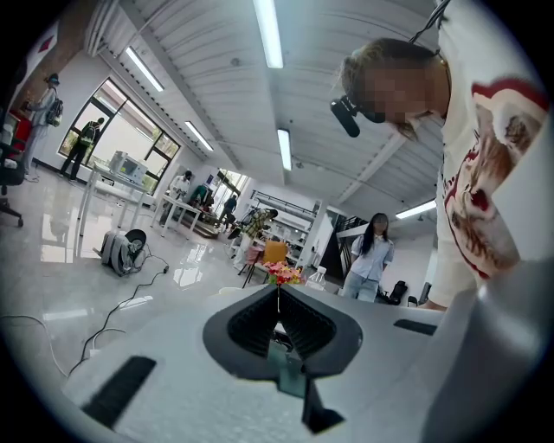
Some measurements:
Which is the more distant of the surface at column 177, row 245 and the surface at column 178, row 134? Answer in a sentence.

Ranking the surface at column 177, row 245 and the surface at column 178, row 134 by depth, the farther comes out as the surface at column 178, row 134.

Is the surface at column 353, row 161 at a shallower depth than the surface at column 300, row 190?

yes

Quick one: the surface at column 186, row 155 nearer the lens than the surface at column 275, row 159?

no

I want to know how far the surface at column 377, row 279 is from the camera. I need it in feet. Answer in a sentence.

The camera is separated from the surface at column 377, row 279 by 3.7ft.

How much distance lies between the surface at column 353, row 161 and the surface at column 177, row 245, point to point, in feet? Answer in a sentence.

The real-world distance between the surface at column 353, row 161 and the surface at column 177, row 245 is approximately 13.0ft.

